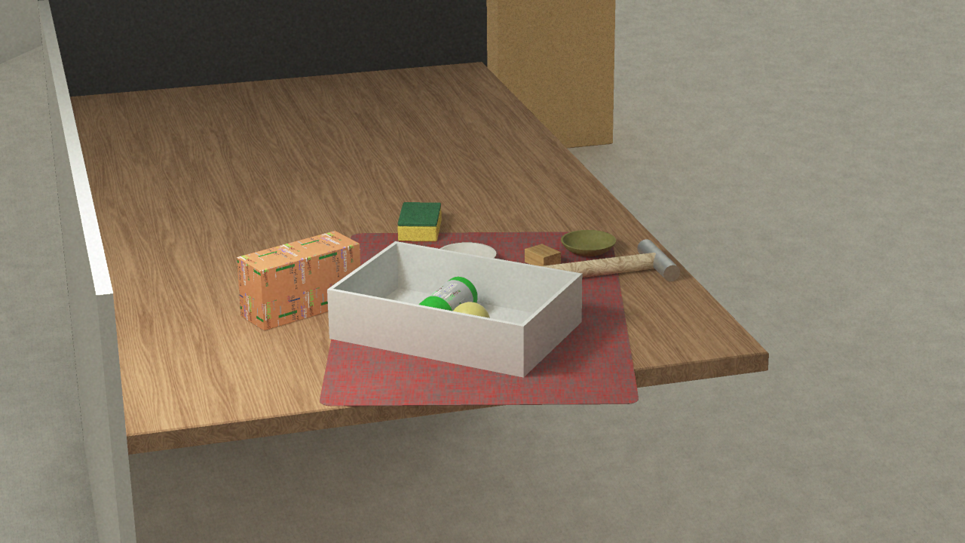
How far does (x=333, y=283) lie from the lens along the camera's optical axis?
266.4cm

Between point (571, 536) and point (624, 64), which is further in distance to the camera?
point (624, 64)

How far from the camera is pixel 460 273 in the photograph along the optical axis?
8.815 feet

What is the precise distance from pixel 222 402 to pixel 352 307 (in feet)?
0.81

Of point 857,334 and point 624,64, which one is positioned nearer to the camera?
point 857,334

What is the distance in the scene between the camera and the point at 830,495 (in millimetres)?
3711

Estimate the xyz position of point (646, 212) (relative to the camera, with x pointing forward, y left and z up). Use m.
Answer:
(5.205, -0.464, 0.167)

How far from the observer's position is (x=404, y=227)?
2.92 meters

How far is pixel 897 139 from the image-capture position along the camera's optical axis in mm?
5783

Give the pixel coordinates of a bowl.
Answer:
(588, 242)

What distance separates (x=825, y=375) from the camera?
4221 millimetres

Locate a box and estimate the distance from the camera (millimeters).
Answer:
(293, 278), 2617 millimeters

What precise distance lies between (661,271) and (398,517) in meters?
1.09

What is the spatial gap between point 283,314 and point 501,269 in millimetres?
319

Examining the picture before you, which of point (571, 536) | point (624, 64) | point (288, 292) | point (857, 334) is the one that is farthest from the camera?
point (624, 64)

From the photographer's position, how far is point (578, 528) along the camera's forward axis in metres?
3.60

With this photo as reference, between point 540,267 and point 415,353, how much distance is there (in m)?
0.23

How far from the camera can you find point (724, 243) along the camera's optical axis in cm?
498.2

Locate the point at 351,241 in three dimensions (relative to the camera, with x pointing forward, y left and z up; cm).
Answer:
(267.7, 19.0, 4.3)
